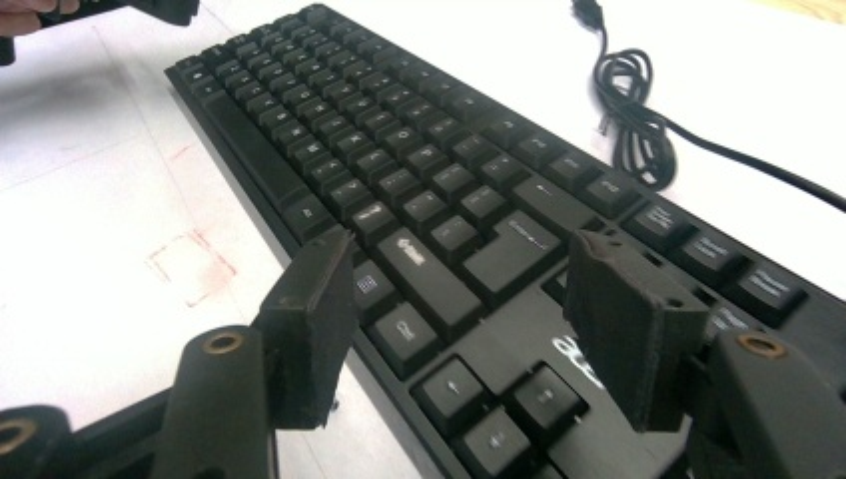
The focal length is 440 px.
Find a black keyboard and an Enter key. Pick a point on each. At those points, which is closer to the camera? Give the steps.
Black keyboard: pixel (366, 144), depth ≈ 20.6 cm
Enter key: pixel (521, 254), depth ≈ 15.5 cm
Comparison: 15.5 < 20.6
Answer: Enter key
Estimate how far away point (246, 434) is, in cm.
5.0
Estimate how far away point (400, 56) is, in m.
0.26
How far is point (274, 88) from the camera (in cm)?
25.6
